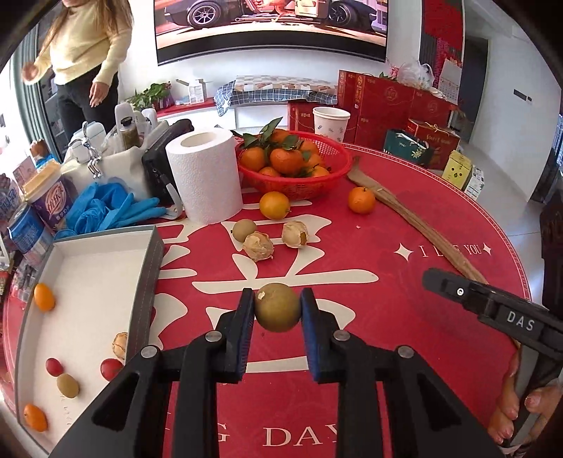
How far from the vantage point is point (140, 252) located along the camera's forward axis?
22.8 centimetres

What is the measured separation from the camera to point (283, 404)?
131 mm

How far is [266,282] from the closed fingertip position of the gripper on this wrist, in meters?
0.078

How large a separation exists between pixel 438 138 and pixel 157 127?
1661mm

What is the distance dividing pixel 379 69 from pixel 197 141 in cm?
197.3

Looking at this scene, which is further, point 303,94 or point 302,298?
point 303,94

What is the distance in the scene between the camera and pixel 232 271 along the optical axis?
0.216m

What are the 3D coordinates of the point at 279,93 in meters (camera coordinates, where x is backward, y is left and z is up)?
(-1.236, -0.025, 1.002)

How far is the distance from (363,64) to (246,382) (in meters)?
2.095

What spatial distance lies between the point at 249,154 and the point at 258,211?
0.079 m

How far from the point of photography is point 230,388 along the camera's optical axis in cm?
14.0

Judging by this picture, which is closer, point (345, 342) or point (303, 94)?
point (345, 342)

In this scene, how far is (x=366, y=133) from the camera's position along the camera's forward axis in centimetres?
123.4

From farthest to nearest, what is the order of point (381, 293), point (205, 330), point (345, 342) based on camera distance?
point (381, 293)
point (205, 330)
point (345, 342)

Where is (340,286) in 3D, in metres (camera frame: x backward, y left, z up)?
(-0.203, -0.063, -0.045)

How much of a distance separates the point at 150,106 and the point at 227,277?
74.55 inches

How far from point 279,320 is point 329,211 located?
0.658 ft

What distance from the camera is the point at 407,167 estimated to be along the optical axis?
0.381 m

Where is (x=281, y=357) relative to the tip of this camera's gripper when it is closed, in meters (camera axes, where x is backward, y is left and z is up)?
(-0.028, -0.004, -0.060)

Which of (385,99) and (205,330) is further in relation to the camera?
(385,99)

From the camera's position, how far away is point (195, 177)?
211 millimetres

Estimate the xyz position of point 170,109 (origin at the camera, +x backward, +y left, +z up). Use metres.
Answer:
(-1.353, 0.852, 1.057)

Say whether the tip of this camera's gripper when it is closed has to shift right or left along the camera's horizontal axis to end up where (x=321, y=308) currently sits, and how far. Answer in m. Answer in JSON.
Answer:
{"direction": "right", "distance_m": 0.042}

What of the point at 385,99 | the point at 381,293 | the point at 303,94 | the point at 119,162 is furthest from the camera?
the point at 303,94

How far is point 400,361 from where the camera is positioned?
59 mm

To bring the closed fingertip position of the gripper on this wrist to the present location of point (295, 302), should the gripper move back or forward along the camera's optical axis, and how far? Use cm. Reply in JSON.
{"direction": "back", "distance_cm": 1.9}

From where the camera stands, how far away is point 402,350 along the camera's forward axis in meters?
0.065
